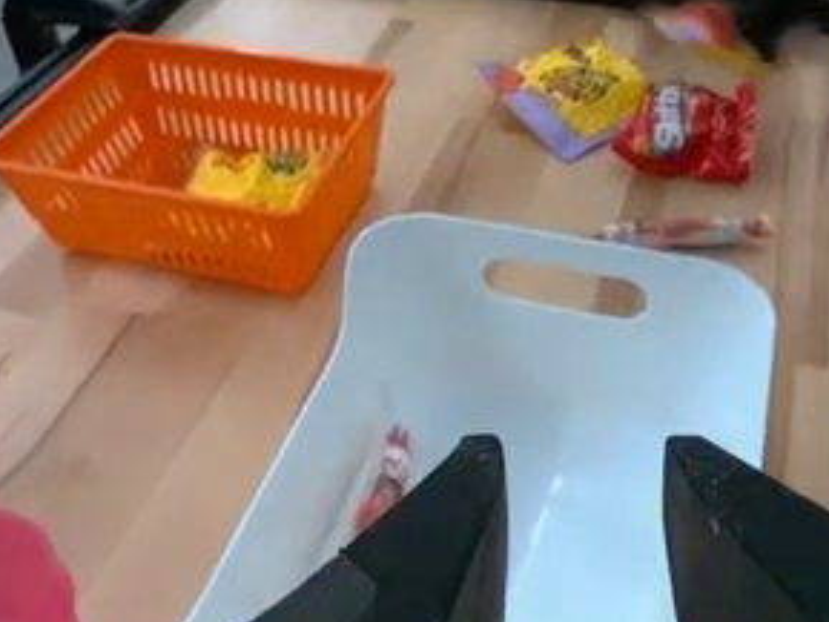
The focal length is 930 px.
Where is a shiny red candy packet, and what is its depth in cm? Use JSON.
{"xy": [687, 136], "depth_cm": 45.8}
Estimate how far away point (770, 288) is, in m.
0.408
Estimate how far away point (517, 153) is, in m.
0.481
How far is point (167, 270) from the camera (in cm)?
42.0
